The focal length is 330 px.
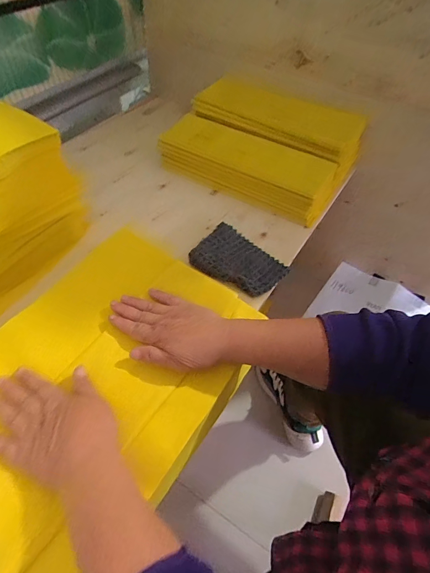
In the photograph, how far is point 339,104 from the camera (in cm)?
74.3

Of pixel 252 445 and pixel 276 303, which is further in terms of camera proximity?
pixel 276 303

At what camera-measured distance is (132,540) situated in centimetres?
24.4

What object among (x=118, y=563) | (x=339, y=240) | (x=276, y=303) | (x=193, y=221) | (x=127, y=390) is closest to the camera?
(x=118, y=563)

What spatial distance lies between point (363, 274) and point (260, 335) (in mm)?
712

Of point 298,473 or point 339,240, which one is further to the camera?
point 339,240

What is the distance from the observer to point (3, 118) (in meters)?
0.47

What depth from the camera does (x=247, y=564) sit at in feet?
2.25

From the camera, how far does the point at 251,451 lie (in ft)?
2.65

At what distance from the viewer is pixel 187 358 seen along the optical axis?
0.37m

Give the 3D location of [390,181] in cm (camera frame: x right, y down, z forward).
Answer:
(43.5, -26.0, 82.9)

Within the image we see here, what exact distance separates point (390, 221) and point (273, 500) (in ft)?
2.45

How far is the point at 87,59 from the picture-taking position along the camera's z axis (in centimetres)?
80.5

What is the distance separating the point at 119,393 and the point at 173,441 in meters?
0.08

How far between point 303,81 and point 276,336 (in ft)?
2.39

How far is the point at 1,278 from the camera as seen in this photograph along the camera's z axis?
0.52 m

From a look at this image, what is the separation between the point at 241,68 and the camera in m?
0.87

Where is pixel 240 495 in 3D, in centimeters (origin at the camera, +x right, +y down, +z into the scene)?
(5.7, 47.8, 76.1)

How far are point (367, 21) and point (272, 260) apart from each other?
552 mm

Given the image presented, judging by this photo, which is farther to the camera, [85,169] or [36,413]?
[85,169]

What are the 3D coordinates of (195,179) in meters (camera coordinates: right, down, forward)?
(-0.043, -0.242, 0.753)

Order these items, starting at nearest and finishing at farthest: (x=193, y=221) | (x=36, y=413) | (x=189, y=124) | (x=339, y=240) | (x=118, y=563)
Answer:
(x=118, y=563), (x=36, y=413), (x=193, y=221), (x=189, y=124), (x=339, y=240)

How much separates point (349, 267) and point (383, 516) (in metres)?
0.83
